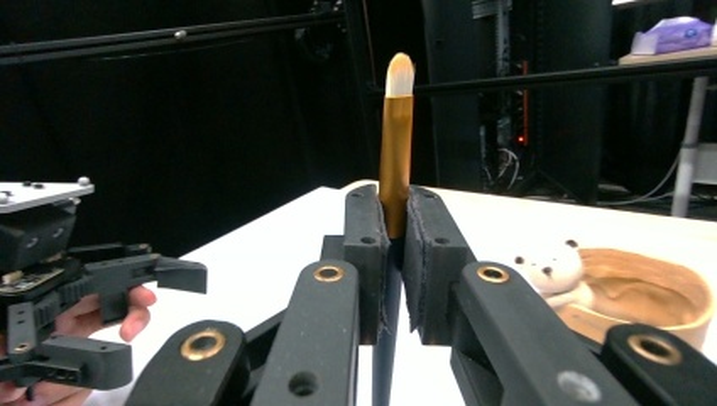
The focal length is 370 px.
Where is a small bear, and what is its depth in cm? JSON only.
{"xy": [548, 266], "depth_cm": 18.4}
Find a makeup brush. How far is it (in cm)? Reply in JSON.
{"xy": [394, 171], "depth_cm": 9.7}
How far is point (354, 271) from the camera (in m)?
0.071
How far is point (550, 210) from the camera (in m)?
0.467
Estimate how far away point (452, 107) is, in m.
1.510
